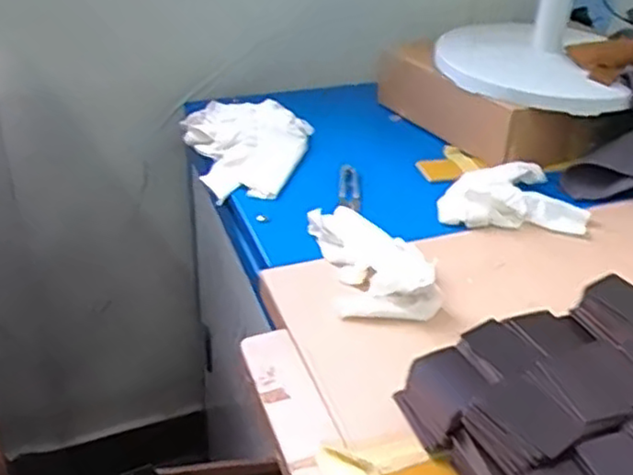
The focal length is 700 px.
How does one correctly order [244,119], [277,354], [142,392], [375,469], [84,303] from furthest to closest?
[142,392] > [84,303] > [244,119] > [277,354] > [375,469]

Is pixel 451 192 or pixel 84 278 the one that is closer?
pixel 451 192

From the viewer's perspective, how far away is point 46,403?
1214mm

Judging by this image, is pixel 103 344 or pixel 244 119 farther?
pixel 103 344

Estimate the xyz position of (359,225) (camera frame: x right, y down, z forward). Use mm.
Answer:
(44, -12, 711)

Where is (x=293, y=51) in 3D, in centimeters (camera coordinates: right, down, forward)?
(-3.7, -29.7, 111.2)

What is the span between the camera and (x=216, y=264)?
3.832 feet

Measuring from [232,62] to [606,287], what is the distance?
2.254 ft

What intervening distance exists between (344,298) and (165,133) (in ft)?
1.564

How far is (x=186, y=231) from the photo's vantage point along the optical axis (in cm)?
112.8

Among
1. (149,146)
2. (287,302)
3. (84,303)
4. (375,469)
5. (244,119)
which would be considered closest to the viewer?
(375,469)

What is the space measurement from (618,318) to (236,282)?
77.5 centimetres

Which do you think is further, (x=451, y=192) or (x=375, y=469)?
(x=451, y=192)

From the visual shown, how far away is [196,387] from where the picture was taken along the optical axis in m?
1.326

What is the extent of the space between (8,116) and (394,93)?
0.523m

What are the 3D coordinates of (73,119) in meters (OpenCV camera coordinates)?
(-0.326, -0.158, 0.936)

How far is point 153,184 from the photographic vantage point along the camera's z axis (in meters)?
1.057

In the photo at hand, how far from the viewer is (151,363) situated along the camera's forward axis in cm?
125.2

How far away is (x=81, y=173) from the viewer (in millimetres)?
993

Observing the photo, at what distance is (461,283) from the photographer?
0.664m

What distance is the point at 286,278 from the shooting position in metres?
0.674

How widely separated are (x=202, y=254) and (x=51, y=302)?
242 millimetres

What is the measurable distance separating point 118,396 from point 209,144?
1.999ft
